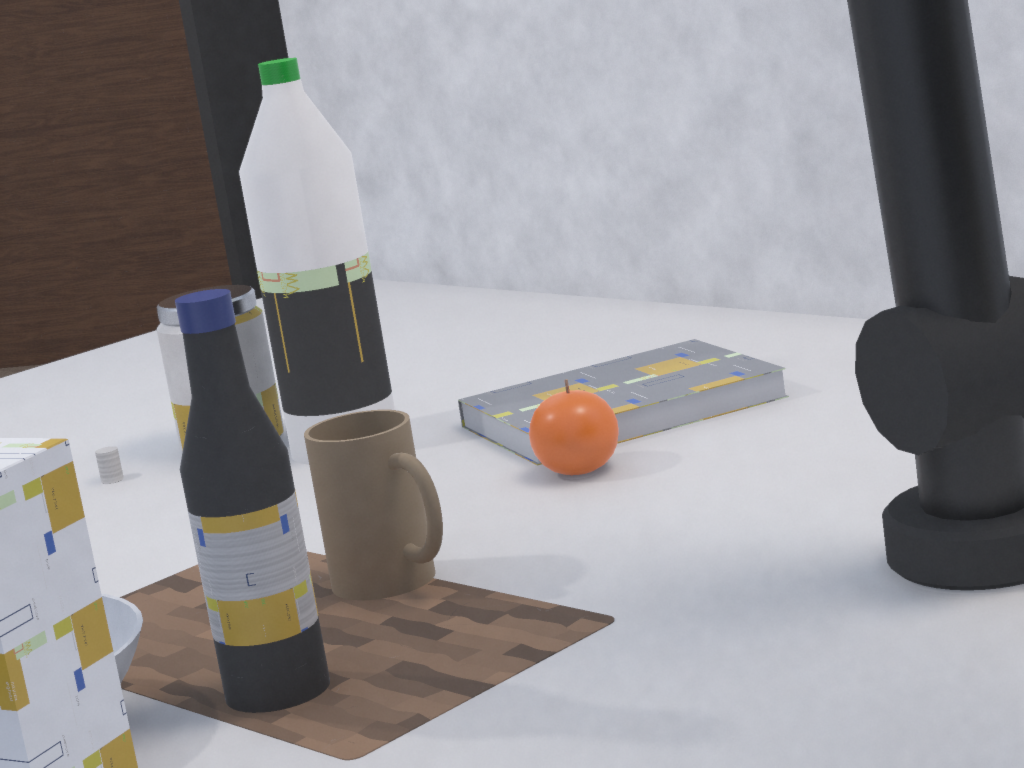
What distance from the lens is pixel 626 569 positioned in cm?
126.4

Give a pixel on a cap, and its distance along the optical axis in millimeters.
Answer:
(109,465), 1630 millimeters

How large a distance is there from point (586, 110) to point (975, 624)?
976 millimetres

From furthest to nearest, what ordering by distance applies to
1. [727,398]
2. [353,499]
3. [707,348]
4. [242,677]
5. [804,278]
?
1. [804,278]
2. [707,348]
3. [727,398]
4. [353,499]
5. [242,677]

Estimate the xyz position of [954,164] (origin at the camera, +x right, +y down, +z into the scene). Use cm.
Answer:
(24.2, -12.0, 111.3)

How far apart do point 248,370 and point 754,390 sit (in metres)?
0.407

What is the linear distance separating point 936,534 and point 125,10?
4.045 m

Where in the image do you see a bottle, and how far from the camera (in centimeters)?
(245,523), 109.9 centimeters

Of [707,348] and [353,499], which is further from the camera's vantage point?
[707,348]

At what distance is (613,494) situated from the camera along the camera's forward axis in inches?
55.63

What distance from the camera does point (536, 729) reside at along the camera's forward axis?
3.454ft

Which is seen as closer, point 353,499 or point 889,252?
point 889,252

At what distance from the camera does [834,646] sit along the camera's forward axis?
43.27 inches

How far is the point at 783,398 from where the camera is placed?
5.190ft

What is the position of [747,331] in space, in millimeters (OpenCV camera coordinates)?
(209, -47, 1808)

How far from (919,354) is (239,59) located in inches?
60.80

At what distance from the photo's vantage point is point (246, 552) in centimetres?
110.3

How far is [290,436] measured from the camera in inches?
63.49

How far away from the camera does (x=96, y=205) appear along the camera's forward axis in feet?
16.579
